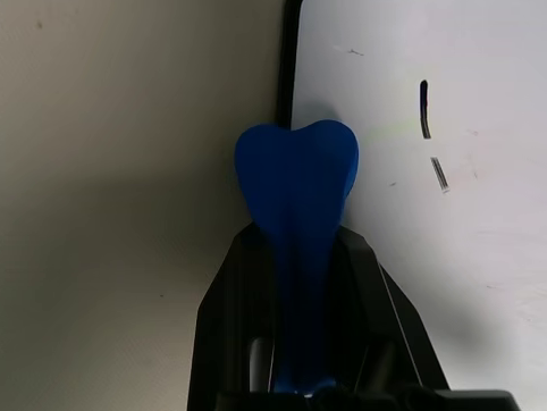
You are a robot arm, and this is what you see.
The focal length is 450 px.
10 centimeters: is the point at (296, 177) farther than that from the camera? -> yes
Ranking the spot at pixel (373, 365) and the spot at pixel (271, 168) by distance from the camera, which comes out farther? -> spot at pixel (271, 168)
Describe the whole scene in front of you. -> My black gripper is at the bottom of the view, with a smooth blue piece that has a rounded, two-lobed end between its sides. On the right is a white board with a black edge and a couple of short dark strokes, and on the left is a plain beige surface. The lighting is dim, with soft shadows.
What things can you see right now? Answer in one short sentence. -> I see a blue piece with a two-lobed end, my black gripper, and a whiteboard with dark marks on a beige surface.
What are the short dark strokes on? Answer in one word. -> Whiteboard
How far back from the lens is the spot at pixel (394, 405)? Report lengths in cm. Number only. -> 6.3
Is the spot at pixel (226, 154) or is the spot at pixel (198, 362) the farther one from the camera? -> spot at pixel (226, 154)
